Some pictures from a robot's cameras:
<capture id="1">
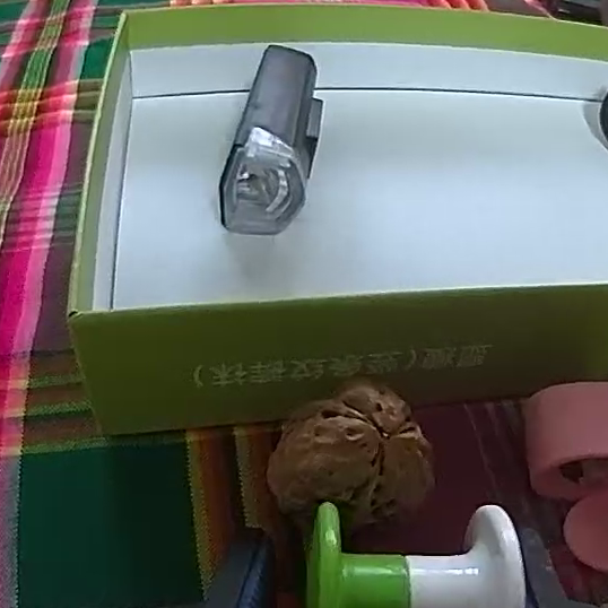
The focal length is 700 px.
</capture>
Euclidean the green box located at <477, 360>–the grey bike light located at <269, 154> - 0.07 m
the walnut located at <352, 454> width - 0.03 m
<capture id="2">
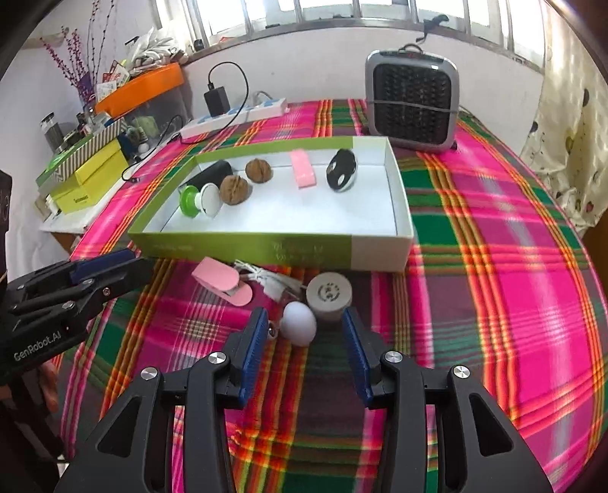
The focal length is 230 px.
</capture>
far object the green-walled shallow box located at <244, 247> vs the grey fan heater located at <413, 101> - the grey fan heater
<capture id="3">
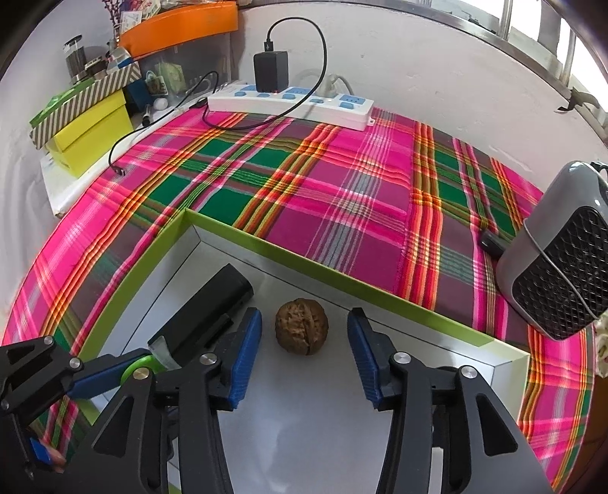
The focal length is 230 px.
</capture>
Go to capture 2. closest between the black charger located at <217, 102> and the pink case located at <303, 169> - the pink case
